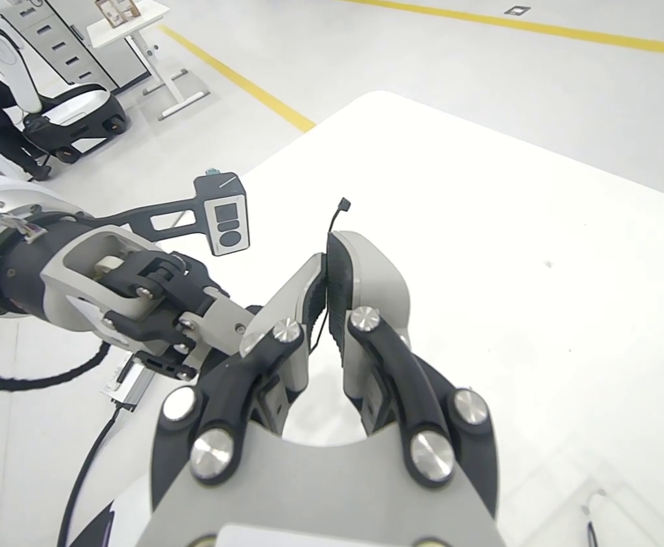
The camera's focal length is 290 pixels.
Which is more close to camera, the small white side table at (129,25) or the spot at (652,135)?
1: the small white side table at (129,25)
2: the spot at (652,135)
2
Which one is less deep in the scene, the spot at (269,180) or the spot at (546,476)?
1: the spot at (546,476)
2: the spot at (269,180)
1
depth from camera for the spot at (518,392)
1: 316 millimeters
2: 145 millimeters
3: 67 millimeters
1
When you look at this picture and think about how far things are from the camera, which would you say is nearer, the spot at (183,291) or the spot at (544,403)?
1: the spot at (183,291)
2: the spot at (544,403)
1
